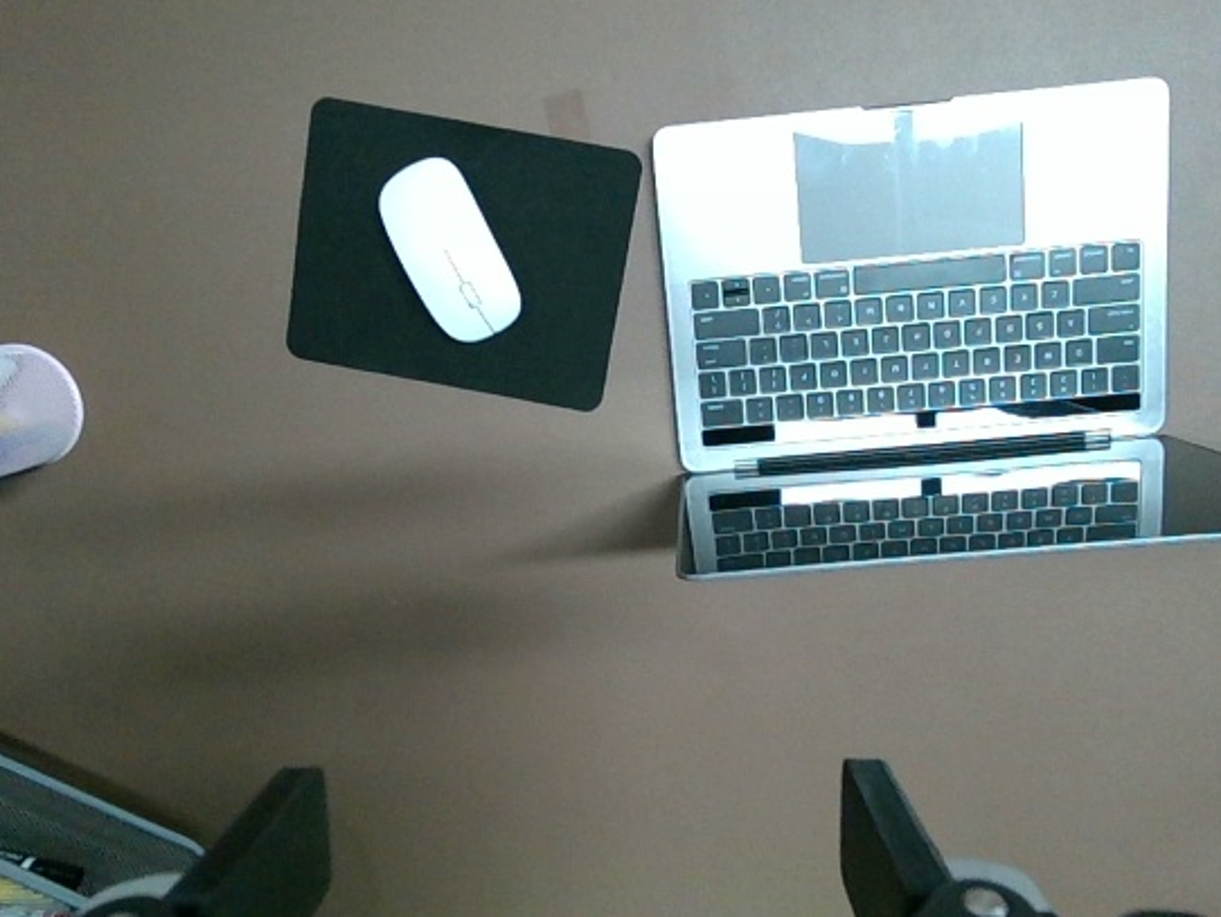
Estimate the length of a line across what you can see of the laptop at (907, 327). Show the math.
True size ≈ 30.2 cm
Edge pixels: (669, 348), (1165, 306)
Apparent size = √((1165 − 669)² + (348 − 306)²) = 498 px
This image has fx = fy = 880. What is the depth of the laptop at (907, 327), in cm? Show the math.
Distance from the camera = focal length × true size / apparent size = 880 × 30.2 / 498 = 53.4 cm
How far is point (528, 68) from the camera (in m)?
0.520
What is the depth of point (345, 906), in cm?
62.8
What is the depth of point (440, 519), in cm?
57.3
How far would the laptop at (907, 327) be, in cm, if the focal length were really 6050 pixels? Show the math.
Distance from the camera = focal length × true size / apparent size = 6050 × 30.2 / 498 = 366.9 cm
